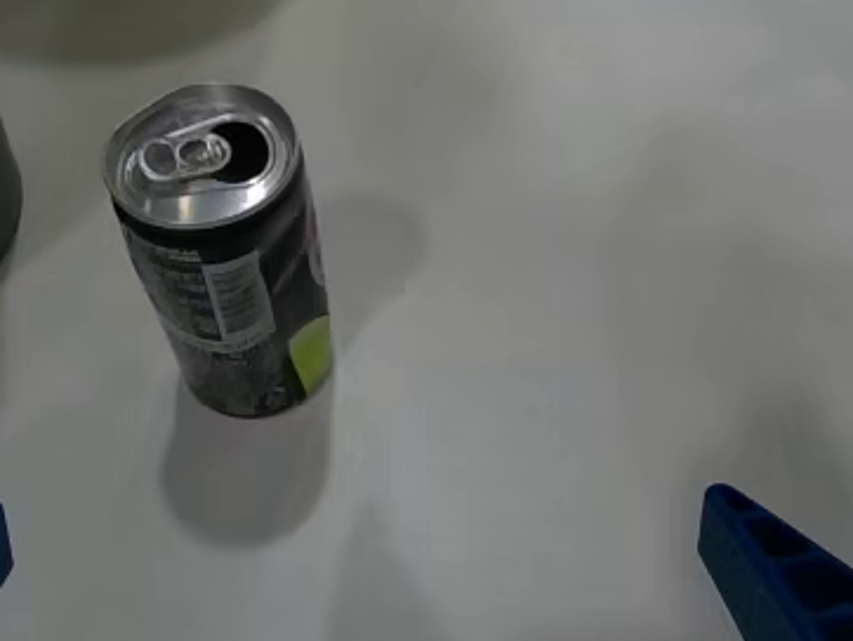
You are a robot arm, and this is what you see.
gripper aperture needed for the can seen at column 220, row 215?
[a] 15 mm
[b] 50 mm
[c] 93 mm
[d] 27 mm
b
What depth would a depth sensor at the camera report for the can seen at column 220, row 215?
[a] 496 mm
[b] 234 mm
b
